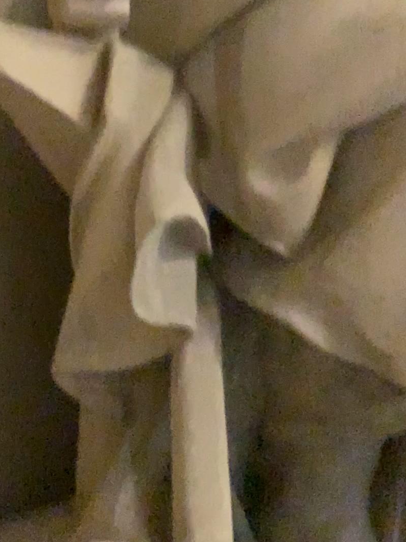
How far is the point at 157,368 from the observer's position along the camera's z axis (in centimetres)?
163

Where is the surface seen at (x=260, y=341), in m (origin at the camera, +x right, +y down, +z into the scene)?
(0.12, 0.14, 1.68)

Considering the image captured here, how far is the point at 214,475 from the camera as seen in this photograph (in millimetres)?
1384

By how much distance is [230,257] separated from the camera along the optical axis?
1.62m

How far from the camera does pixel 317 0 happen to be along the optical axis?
1513mm

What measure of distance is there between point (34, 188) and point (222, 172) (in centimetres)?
78

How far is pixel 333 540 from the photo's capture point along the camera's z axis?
158 centimetres

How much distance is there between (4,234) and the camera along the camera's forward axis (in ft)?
6.98

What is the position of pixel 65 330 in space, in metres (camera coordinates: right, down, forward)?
(-0.27, 0.12, 1.62)

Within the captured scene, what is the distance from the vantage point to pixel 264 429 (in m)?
1.70

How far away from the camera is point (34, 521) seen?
182 cm

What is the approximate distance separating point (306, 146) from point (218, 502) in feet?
2.01

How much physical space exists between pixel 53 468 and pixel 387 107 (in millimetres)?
1387

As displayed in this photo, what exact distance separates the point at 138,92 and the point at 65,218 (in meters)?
0.72

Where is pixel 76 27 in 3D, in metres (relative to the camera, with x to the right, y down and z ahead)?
(-0.25, -0.48, 1.60)

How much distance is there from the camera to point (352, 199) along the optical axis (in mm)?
1444
